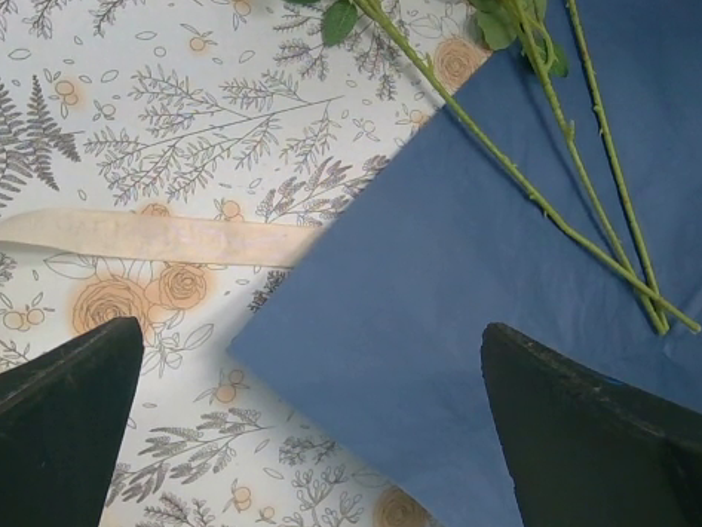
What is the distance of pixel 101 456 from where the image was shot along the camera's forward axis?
0.12 metres

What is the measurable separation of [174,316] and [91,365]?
21.3 centimetres

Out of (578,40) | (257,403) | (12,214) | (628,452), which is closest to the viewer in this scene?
(628,452)

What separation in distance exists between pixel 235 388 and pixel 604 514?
0.27 meters

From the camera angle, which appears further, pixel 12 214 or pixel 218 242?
pixel 218 242

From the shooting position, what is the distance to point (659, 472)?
0.249ft

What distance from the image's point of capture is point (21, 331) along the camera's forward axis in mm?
289

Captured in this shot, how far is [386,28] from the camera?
371 mm

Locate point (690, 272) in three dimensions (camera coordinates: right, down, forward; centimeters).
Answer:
(28.1, 0.7, 49.7)

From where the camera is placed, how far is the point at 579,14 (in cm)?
45.5

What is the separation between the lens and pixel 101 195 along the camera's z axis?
0.31 m

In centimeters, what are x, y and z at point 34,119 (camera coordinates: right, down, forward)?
(-16.6, -7.6, 29.4)

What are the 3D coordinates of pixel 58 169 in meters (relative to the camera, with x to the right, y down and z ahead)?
(-0.155, -0.050, 0.298)

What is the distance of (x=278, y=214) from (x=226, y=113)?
0.07 meters

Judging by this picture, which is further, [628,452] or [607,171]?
[607,171]

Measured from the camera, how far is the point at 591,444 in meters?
0.09

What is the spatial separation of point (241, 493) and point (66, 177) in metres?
0.20

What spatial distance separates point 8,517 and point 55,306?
23.7 cm

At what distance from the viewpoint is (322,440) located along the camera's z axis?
357mm

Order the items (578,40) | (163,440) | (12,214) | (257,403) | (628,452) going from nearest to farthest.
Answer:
1. (628,452)
2. (12,214)
3. (163,440)
4. (257,403)
5. (578,40)

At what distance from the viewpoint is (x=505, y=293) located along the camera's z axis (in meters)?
0.42

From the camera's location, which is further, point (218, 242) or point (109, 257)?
point (218, 242)

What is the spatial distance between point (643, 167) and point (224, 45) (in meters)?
0.34
